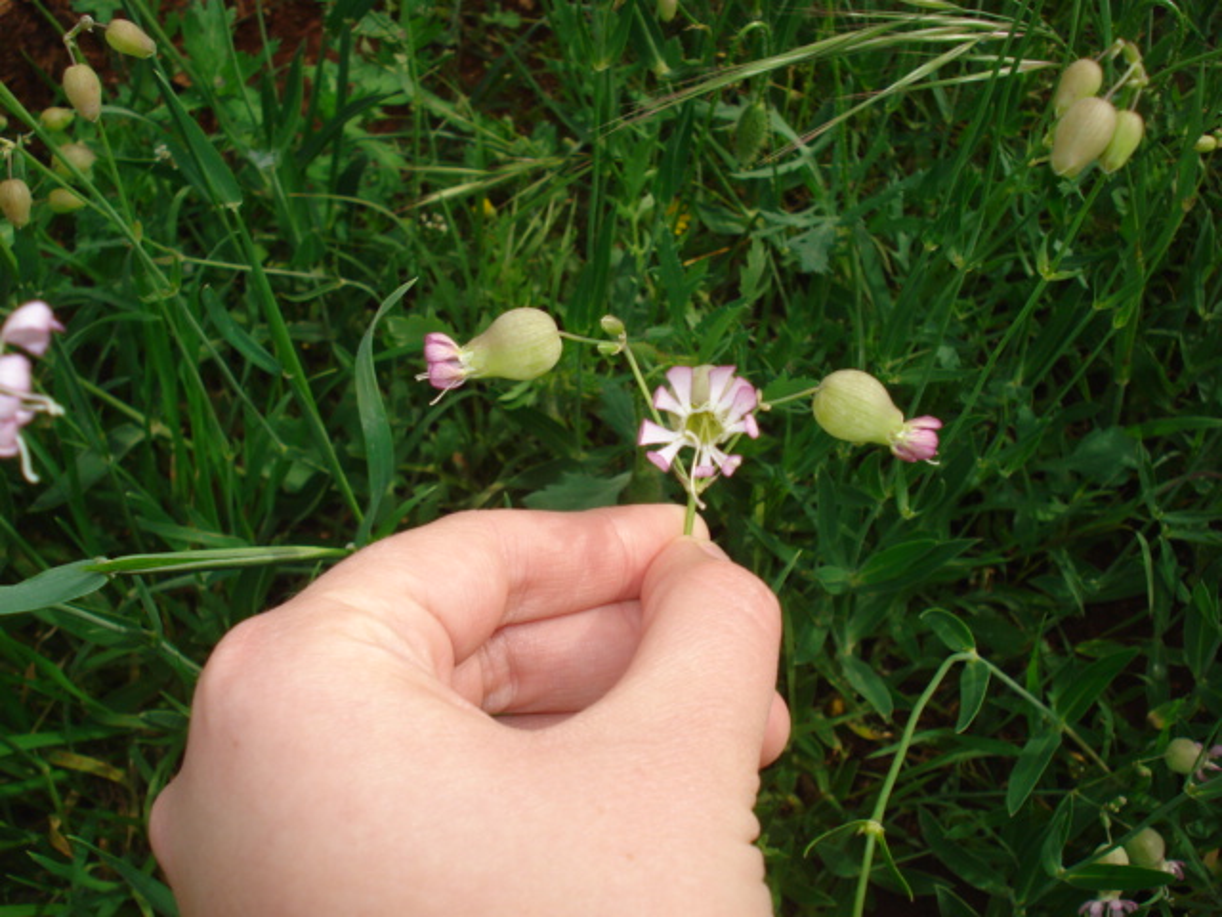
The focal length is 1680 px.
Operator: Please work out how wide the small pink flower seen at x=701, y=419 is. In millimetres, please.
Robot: 18 millimetres
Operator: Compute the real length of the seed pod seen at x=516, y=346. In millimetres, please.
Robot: 16 millimetres
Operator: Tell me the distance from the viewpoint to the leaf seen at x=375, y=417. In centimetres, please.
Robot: 27.1 centimetres
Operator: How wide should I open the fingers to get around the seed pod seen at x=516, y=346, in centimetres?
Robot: 1.1 centimetres
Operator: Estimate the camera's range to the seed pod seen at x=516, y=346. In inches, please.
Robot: 11.0 inches
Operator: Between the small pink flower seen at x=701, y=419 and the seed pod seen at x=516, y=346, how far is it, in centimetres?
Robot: 3.8 centimetres
